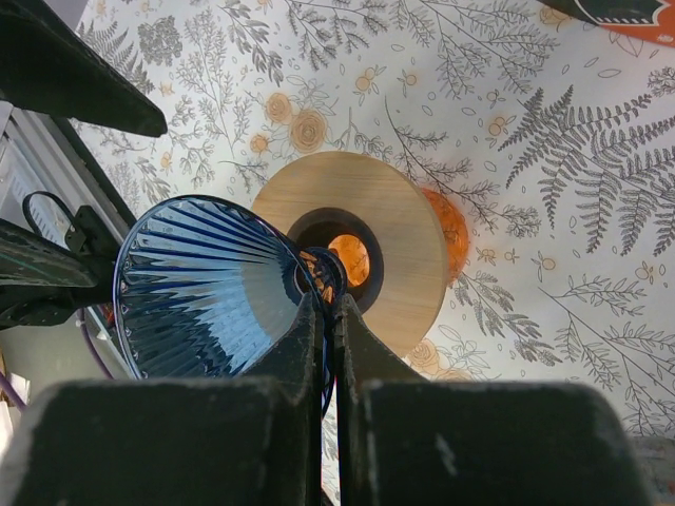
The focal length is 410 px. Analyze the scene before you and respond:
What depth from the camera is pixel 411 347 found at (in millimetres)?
203

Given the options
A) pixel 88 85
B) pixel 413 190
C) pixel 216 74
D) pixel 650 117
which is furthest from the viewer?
pixel 216 74

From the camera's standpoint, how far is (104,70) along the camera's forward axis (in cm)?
15.4

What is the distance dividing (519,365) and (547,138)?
0.17 metres

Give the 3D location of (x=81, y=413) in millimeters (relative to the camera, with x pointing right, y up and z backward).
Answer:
(-20, -12, -32)

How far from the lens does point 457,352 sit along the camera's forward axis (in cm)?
33.5

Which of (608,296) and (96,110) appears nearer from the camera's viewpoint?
(96,110)

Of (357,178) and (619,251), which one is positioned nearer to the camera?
(357,178)

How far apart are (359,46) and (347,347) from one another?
32.0 centimetres

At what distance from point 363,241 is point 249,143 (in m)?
0.25

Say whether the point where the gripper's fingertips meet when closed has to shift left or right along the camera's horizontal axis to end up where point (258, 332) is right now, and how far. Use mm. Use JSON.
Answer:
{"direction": "left", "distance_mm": 32}

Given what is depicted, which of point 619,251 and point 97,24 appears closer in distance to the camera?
point 619,251

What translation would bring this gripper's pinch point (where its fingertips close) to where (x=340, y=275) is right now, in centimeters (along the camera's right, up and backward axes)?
(0.4, 0.8, -4.3)

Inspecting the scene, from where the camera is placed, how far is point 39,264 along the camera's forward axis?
132 millimetres

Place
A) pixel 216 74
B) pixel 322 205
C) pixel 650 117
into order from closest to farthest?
1. pixel 322 205
2. pixel 650 117
3. pixel 216 74

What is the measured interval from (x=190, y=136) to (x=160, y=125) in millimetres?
293

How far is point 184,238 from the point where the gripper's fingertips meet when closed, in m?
0.06

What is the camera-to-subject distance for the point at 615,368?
0.28m

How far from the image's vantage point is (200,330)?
177 mm

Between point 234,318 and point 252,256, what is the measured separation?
0.03m

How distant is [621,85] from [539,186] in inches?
3.09

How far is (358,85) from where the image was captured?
1.152 ft

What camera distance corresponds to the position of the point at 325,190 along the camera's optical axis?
0.709 ft

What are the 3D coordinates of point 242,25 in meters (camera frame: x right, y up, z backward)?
(-0.091, 0.223, -0.400)

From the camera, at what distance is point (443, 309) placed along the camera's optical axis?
336mm

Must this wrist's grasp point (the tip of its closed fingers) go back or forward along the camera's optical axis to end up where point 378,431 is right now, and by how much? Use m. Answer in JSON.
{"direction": "back", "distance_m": 0.116}

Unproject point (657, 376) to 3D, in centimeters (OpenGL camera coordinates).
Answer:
(21.5, -8.2, -27.4)
